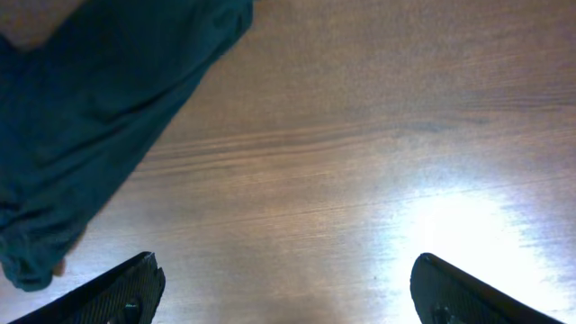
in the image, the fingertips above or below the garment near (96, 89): below
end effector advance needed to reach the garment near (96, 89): 10.8 in
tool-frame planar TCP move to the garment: 8.9 in left and 0.2 in up
